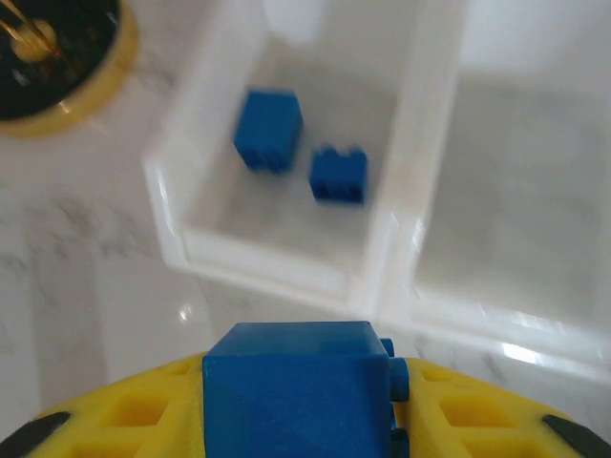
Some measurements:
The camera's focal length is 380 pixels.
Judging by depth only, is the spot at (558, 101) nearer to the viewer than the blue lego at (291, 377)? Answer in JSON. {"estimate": false}
